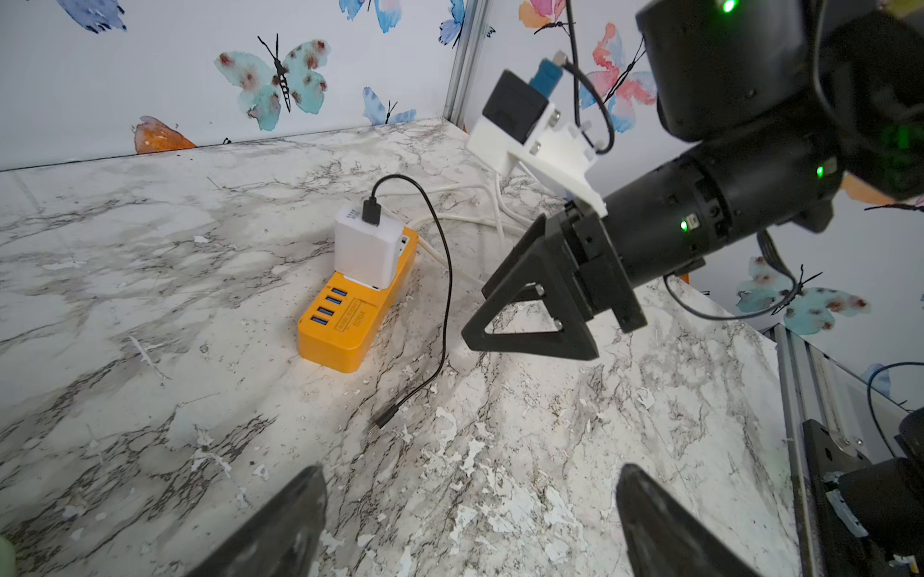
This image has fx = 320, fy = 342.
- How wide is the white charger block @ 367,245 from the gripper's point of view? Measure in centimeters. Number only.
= 5.3
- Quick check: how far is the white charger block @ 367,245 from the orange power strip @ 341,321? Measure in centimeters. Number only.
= 5.9
